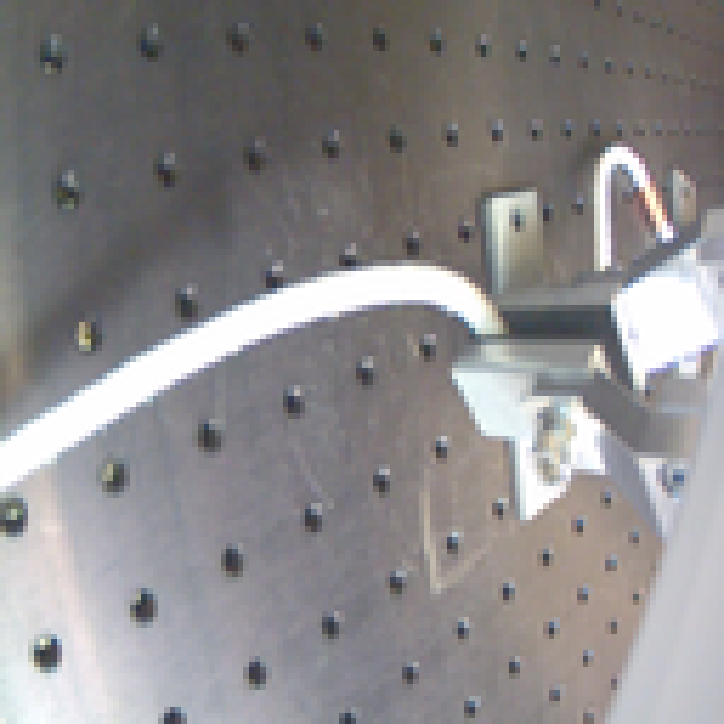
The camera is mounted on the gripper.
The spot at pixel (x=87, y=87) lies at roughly 4.8 inches from the camera.
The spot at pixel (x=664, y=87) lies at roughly 11.8 inches from the camera.
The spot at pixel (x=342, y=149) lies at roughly 6.4 inches from the camera.
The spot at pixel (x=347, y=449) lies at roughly 6.4 inches from the camera.
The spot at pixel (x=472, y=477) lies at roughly 7.6 inches from the camera.
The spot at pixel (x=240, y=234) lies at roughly 5.7 inches from the camera.
